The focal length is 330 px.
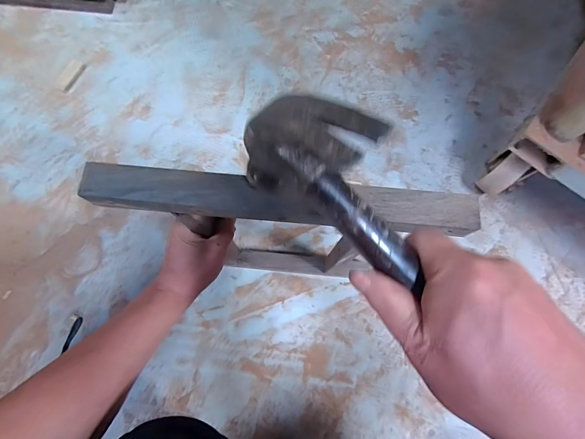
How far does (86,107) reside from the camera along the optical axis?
737 millimetres

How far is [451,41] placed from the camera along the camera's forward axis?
86.1cm

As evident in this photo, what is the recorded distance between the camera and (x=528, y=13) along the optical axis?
85.6 centimetres

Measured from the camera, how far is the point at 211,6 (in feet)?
2.65

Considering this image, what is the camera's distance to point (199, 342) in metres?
0.60

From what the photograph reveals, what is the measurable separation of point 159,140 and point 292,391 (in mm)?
563

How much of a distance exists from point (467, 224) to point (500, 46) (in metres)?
0.84

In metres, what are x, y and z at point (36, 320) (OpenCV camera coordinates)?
(-0.459, 0.182, 0.599)

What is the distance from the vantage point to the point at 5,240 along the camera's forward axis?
0.64 m

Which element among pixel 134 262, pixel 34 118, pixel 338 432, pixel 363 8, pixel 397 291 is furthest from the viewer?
pixel 363 8

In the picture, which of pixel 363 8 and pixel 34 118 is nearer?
pixel 34 118

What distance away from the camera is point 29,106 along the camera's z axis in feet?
2.39

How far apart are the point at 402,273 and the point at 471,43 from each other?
0.92m

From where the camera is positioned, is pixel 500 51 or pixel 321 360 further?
pixel 500 51

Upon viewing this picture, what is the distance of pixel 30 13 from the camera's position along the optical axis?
0.80m

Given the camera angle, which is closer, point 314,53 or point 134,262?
point 134,262

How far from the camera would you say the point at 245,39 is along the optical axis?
77.6cm

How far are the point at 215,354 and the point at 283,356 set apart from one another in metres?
0.12

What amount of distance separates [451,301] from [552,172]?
525mm

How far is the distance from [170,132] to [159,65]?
0.17 metres

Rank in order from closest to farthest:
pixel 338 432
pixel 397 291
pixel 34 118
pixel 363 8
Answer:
pixel 397 291 → pixel 338 432 → pixel 34 118 → pixel 363 8

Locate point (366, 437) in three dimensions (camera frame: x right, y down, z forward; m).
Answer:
(0.126, 0.370, 0.567)

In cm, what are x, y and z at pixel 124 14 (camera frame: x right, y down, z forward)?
(-40.7, -49.6, 80.8)
